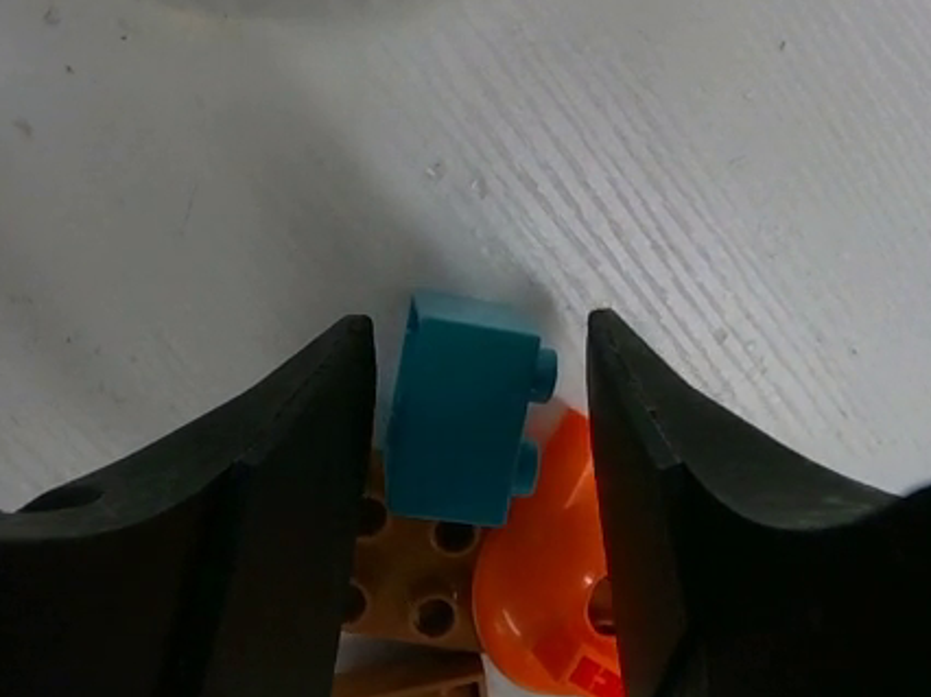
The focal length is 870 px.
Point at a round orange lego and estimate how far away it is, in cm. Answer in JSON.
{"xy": [543, 606], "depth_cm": 15.2}
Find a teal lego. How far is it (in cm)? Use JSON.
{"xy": [475, 361], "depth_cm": 13.3}
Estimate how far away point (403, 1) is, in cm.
15.7
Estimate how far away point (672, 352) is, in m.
0.172
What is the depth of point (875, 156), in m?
0.177
